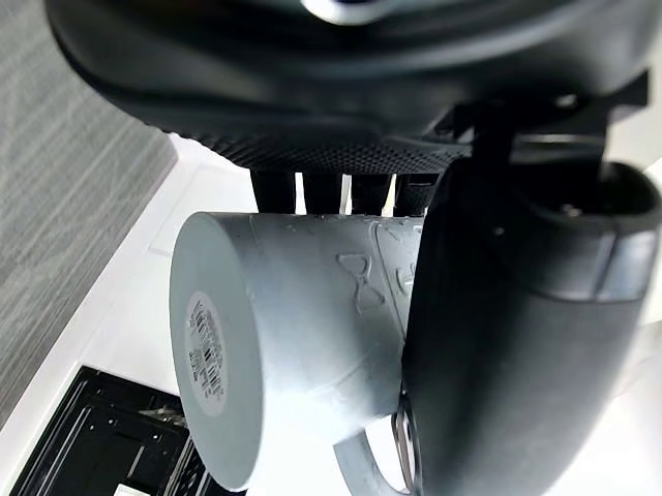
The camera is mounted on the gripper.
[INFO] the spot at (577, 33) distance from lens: 3.9 centimeters
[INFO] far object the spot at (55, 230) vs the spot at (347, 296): the spot at (55, 230)
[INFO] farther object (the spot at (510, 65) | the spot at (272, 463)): the spot at (272, 463)
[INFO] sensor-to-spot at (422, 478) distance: 6.8 centimeters
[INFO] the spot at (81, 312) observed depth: 103.6 centimeters
